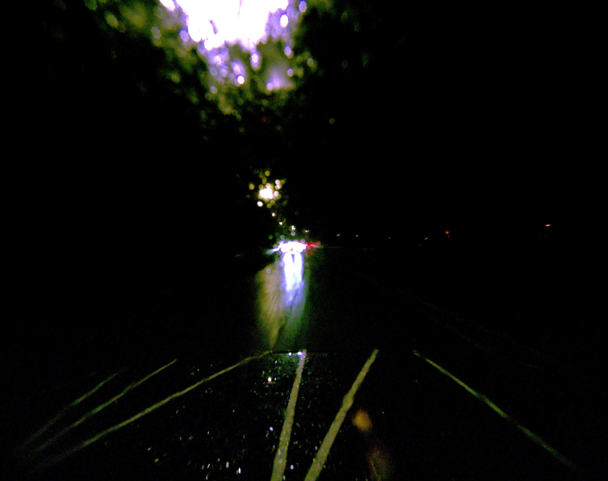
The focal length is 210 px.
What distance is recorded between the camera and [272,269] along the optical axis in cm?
1332

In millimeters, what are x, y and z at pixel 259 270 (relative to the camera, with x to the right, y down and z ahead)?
(-2587, 1592, 12178)

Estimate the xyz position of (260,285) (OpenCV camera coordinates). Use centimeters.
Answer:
(-179, 169, 849)

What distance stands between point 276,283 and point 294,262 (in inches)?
329

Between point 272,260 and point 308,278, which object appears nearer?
point 308,278

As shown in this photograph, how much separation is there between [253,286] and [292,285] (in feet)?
5.02

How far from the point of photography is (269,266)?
14.3m

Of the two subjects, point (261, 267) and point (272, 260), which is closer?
point (261, 267)

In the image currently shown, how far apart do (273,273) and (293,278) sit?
7.10 ft

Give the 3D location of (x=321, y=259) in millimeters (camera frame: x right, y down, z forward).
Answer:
(1403, 1467, 18780)

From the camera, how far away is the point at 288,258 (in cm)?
2053

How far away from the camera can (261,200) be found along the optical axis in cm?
1368

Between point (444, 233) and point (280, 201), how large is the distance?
24.6 metres

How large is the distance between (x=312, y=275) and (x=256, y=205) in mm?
5878

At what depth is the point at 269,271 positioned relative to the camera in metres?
12.2

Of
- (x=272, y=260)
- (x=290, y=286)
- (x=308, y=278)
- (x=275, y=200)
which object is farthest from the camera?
(x=275, y=200)

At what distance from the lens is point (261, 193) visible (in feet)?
43.7

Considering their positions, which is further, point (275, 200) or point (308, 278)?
point (275, 200)

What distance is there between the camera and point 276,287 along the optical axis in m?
7.93

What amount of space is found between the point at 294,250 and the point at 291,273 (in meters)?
21.5

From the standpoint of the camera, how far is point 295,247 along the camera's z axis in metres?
32.8

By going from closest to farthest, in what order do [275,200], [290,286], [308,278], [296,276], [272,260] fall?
[290,286] → [308,278] → [296,276] → [272,260] → [275,200]

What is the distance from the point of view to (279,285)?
816cm
